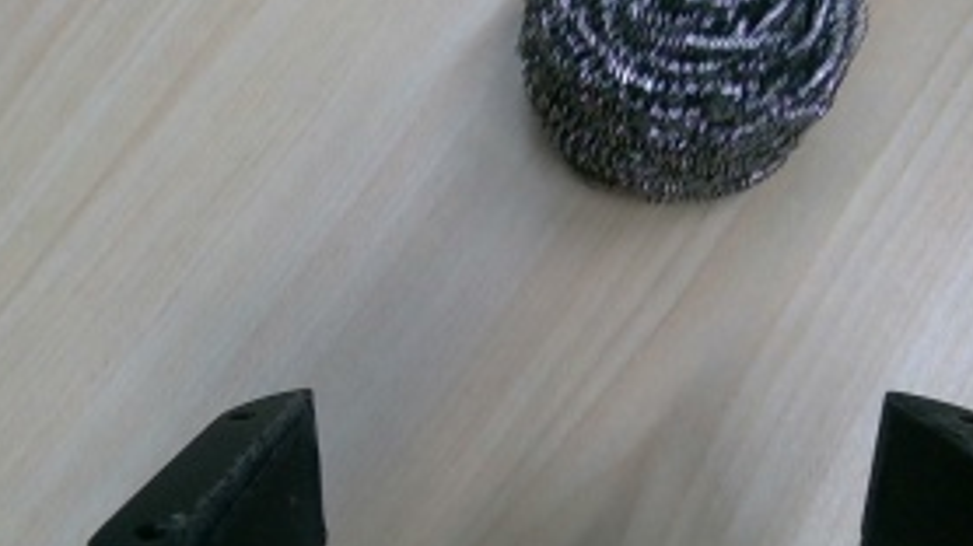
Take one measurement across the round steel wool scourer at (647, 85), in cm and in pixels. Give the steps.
Physical size ≈ 5.3 cm
Edge pixels: (526, 85), (838, 85)
Size in the image = 838 − 526 = 312 px
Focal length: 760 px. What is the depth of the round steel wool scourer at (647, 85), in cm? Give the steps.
Distance from the camera = focal length × physical size ÷ size in the image = 760 × 5.3 ÷ 312 = 12.9 cm
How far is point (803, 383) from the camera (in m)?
0.15
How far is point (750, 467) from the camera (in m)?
0.14
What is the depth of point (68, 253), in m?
0.15
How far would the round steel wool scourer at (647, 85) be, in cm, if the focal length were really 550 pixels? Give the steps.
Distance from the camera = focal length × physical size ÷ size in the image = 550 × 5.3 ÷ 312 = 9.3 cm
